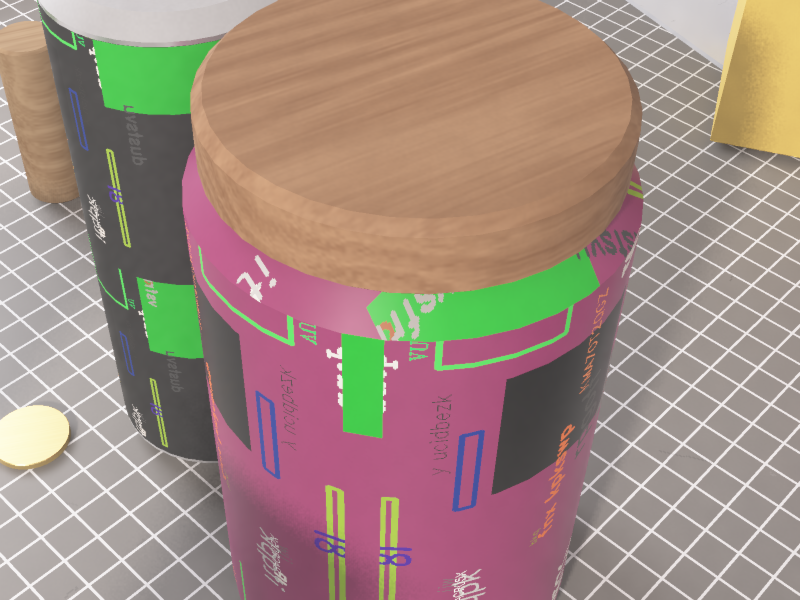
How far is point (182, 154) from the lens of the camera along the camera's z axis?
0.755ft

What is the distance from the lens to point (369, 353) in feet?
0.580

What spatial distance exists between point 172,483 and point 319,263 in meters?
0.147

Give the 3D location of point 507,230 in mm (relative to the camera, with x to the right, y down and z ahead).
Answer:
(16, -10, 166)

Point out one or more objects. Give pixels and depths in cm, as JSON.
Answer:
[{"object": "jar", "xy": [408, 289], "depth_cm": 17.1}, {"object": "coin", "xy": [33, 437], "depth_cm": 30.7}]

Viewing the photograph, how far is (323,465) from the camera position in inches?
7.86

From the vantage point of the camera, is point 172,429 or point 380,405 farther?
point 172,429

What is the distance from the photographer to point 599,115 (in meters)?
0.183

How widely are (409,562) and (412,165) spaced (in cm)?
8.2

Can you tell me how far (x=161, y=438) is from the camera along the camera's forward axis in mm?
298

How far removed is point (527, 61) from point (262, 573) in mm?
120

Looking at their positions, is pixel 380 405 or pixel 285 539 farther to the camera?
pixel 285 539

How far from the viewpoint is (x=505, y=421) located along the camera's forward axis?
0.192 m

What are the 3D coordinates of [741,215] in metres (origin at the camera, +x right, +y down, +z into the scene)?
(0.115, -0.028, 0.385)

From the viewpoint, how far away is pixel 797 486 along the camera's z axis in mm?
304

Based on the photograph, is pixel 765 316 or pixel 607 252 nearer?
pixel 607 252

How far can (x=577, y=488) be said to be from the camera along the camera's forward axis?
9.25 inches

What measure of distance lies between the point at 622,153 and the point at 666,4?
0.328m
